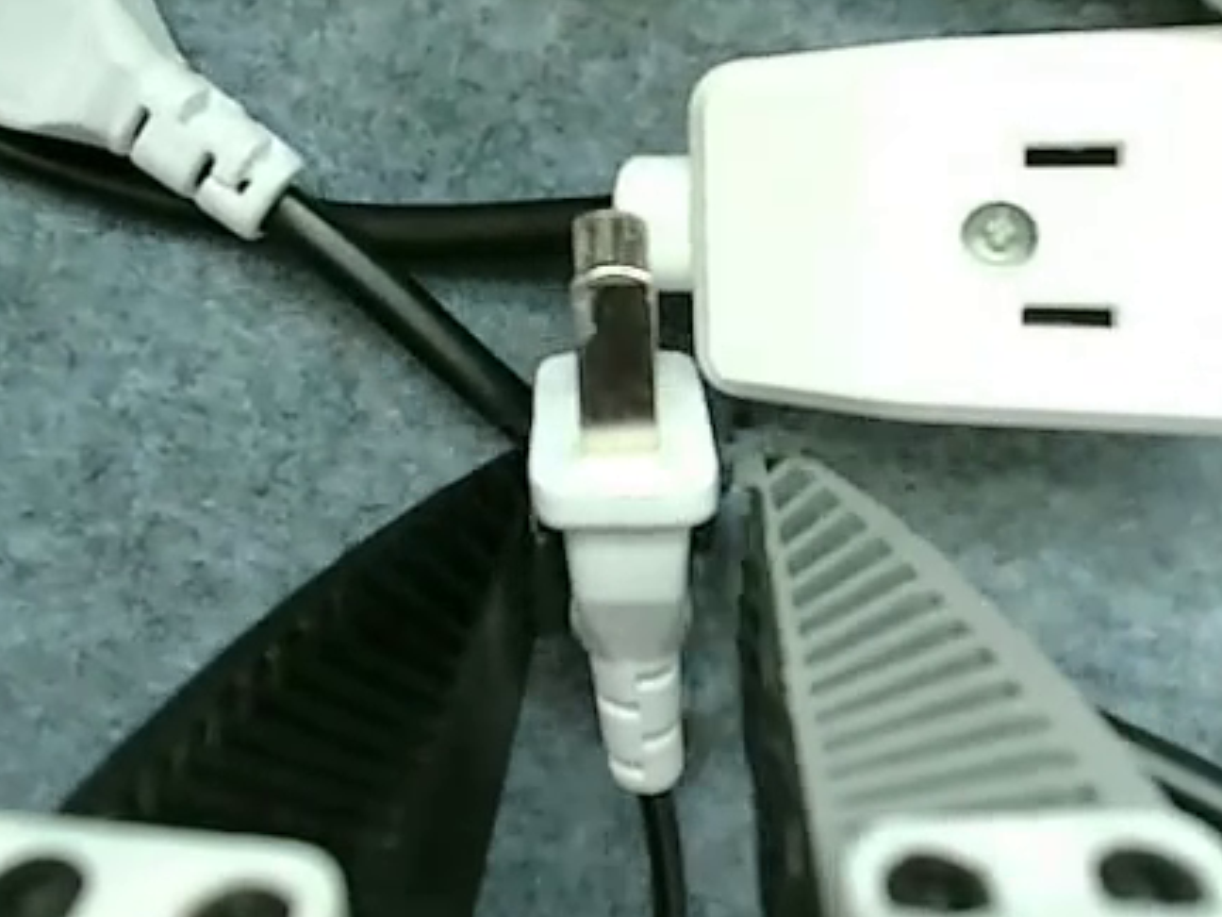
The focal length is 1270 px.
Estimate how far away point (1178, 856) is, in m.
0.075
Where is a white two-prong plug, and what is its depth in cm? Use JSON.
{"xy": [626, 448], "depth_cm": 10.9}
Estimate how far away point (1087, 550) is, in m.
0.124
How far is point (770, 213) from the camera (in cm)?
10.4
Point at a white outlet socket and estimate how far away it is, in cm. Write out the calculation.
Pixel: (1028, 216)
Opposite edges: (999, 38), (999, 423)
Size in the image = 423 - 38 = 385 px
Real size ≈ 3.0 cm
Distance = focal length × real size / size in the image = 1270 × 3.0 / 385 = 9.9 cm
